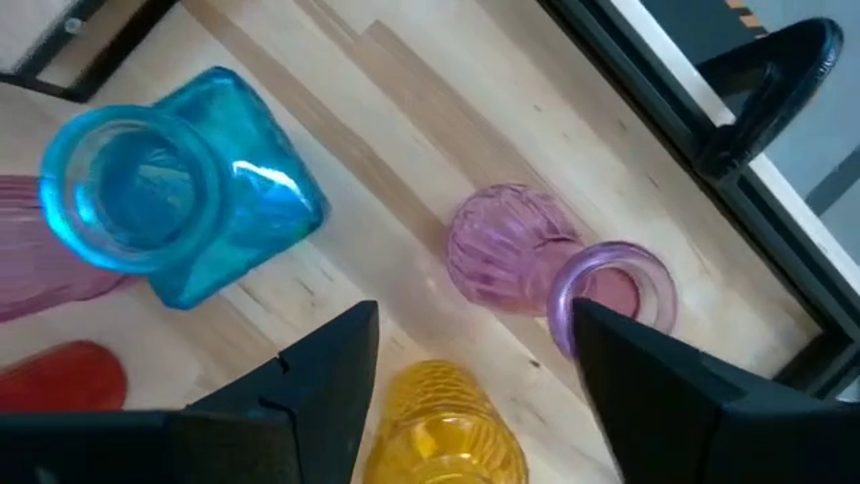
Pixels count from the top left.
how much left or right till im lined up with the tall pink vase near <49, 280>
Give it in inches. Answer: left: 6.5 in
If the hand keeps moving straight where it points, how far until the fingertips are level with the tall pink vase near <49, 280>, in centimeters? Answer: 5.8 cm
